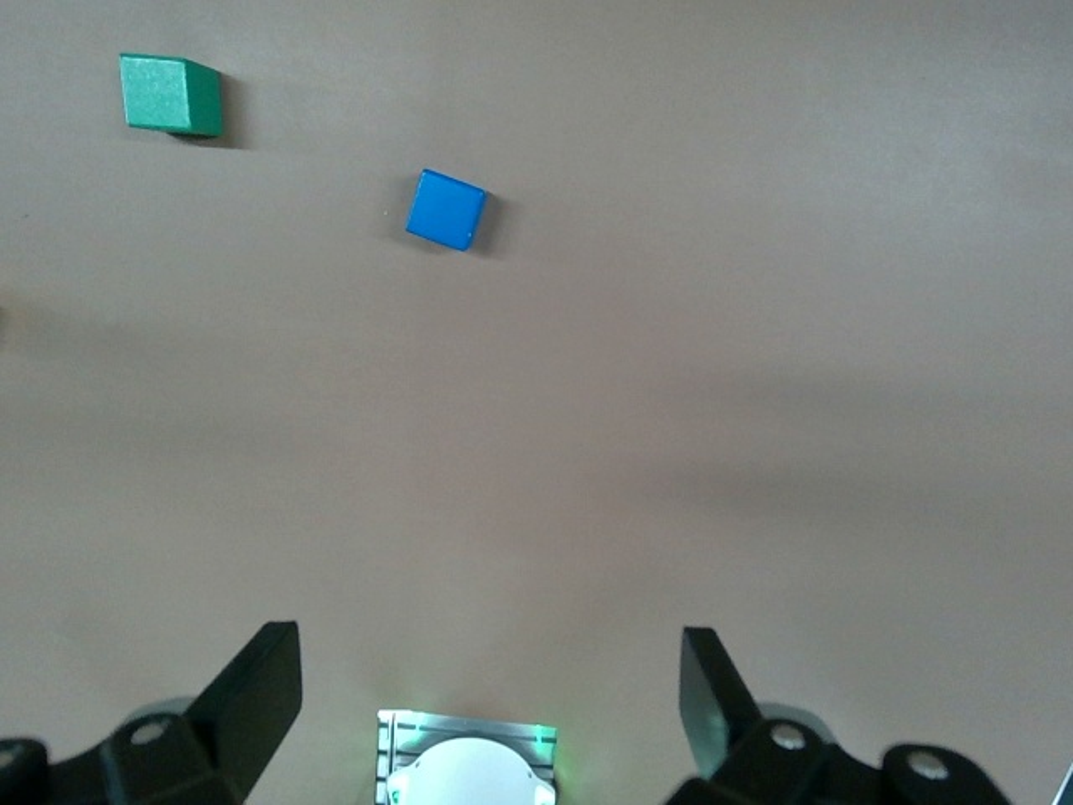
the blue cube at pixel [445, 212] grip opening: 52 millimeters
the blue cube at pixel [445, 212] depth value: 498 millimeters
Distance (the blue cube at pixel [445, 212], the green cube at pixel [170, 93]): 217 millimeters
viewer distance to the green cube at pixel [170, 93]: 473 millimeters
